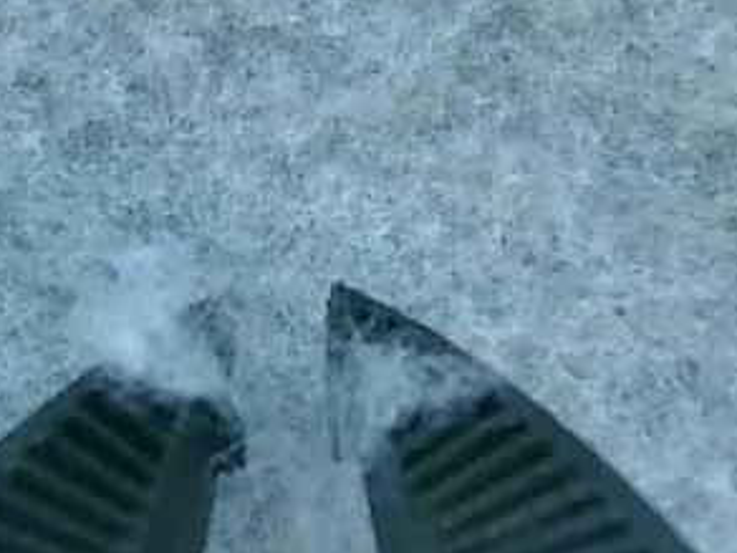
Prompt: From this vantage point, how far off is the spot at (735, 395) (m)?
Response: About 0.133 meters.

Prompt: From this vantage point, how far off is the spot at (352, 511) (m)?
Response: About 0.135 meters.

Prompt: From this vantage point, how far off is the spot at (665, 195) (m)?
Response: About 0.133 meters.

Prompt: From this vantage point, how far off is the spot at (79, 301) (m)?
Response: About 0.136 meters.

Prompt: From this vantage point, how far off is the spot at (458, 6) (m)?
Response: About 0.133 meters.

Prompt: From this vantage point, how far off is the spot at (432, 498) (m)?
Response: About 0.102 meters.

